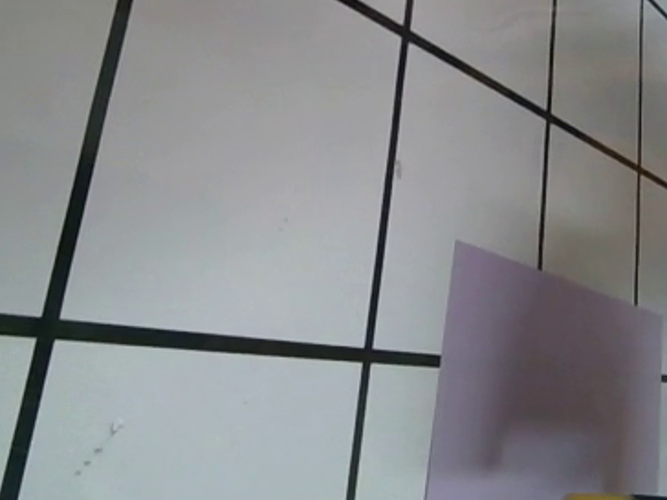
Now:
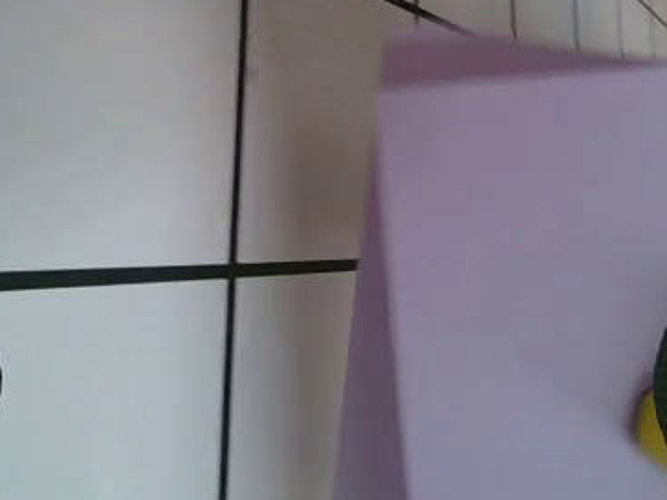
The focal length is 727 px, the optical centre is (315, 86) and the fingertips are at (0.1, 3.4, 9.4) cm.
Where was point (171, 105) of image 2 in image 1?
[328, 192]
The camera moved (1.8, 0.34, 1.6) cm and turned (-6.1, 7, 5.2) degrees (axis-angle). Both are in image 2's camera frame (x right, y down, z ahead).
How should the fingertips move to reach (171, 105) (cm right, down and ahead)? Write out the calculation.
Match in image 1: (328, 192)
Lens distortion: small
Without the rotation = (328, 192) rotated by (6.1, -7, -5.2) degrees = (245, 117)
Shift in x = 245 − 171 = 74 px
Pixels from centre = 245 − 315 = -70 px
Depth = (focal length × move right − pixels from centre × move ahead) / shift = (727 × 1.8 − (-70) × 1.6) / 74 = (1308.6 − (-112)) / 74 = 1420.6 / 74 = 19.2 cm
Right of the camera = (x − centre x) × depth / focal length = (171 − 315) × 19.2 / 727 = -3.8 cm
Down from the camera = (y − centre y) × depth / focal length = (105 − 86) × 19.2 / 727 = 0.5 cm
From the fingertips = (right, down, depth) − fingertips = (-3.8, 0.5, 19.2) − (0.1, 3.4, 9.4) = (-3.9, -2.9, 9.8) cm
Would the fingertips close on that exact spot? no
